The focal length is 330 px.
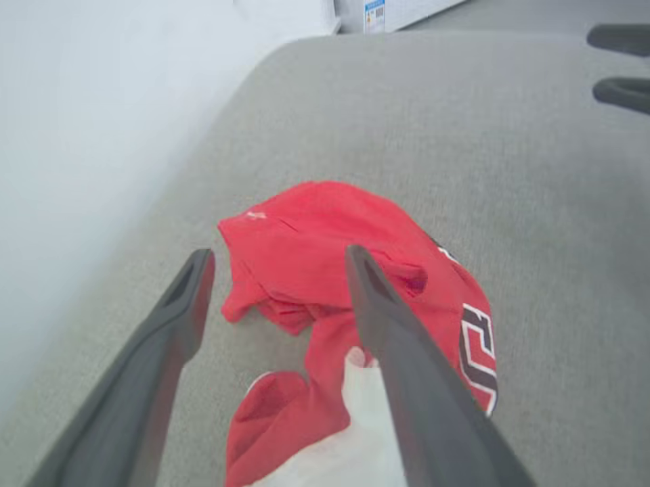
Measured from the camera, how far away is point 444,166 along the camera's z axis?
31.6cm

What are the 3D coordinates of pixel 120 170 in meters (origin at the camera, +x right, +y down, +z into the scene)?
(-0.294, -0.106, 0.448)

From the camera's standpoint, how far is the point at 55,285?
40.5 cm

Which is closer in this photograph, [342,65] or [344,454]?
[344,454]

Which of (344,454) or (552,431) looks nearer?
(344,454)

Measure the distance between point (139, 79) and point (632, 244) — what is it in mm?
579

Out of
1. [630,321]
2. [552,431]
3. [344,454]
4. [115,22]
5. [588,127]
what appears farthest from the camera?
[115,22]

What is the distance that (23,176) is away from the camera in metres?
0.341

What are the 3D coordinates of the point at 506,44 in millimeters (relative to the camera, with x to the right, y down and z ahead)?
(227, -250, 416)

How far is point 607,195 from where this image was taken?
287 millimetres

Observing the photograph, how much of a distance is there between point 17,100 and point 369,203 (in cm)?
39.8

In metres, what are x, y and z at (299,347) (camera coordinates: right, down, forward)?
(-0.018, 0.074, 0.237)

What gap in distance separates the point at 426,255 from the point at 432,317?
0.032 meters

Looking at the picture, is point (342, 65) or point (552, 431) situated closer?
point (552, 431)

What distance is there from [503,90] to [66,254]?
1.874 feet

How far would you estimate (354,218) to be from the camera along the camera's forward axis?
0.198m

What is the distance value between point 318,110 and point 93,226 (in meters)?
0.346

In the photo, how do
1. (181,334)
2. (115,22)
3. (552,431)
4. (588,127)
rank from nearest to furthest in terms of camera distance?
(181,334), (552,431), (588,127), (115,22)

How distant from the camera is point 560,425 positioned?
203mm

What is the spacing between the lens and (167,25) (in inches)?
17.91

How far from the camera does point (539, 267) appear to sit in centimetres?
25.6

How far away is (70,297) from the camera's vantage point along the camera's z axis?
0.426 meters

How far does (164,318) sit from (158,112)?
20.07 inches
